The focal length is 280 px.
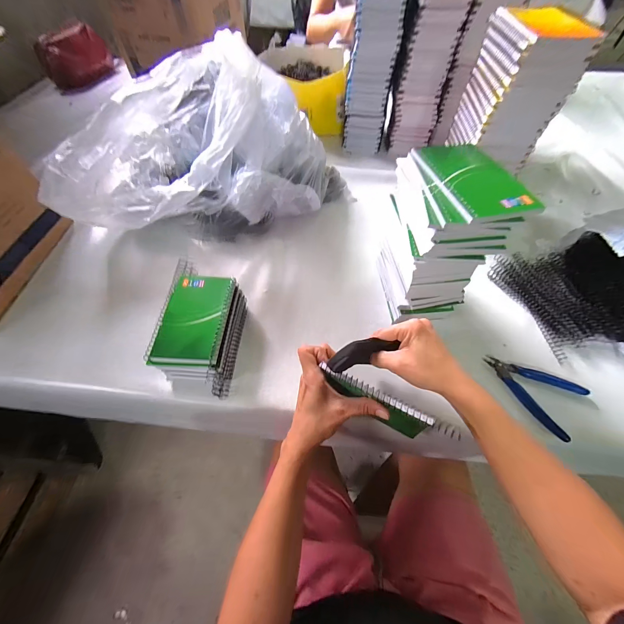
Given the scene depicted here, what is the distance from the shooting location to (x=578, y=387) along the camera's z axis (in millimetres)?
366

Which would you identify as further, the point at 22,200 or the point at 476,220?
the point at 22,200

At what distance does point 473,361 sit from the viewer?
39.8 centimetres

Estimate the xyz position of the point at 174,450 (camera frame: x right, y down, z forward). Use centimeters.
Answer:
(-49.4, 49.7, 100.5)

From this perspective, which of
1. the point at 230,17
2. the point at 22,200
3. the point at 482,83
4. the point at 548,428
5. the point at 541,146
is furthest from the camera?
the point at 230,17

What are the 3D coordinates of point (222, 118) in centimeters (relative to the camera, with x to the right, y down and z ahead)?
(-12.5, -27.1, 39.3)

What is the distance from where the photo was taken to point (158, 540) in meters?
0.90

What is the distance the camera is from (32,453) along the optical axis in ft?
2.81

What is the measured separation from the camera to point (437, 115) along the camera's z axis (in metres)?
0.62

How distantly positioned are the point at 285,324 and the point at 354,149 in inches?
20.36

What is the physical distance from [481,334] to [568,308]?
13.7 centimetres

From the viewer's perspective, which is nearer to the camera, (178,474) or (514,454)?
(514,454)

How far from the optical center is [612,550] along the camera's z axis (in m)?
0.21

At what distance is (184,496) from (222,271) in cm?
90.2

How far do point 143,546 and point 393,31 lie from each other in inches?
58.53

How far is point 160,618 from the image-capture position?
0.82 metres

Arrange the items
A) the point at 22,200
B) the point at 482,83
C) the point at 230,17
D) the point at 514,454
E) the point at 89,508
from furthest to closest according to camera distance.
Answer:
the point at 89,508 → the point at 230,17 → the point at 22,200 → the point at 482,83 → the point at 514,454

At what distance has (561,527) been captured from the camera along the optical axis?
0.23 meters

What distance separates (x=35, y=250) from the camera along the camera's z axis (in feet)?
1.62

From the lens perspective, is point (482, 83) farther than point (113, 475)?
No

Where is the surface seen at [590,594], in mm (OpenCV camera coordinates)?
(214, 217, 215)

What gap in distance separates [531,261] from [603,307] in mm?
120

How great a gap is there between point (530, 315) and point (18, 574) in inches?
56.34
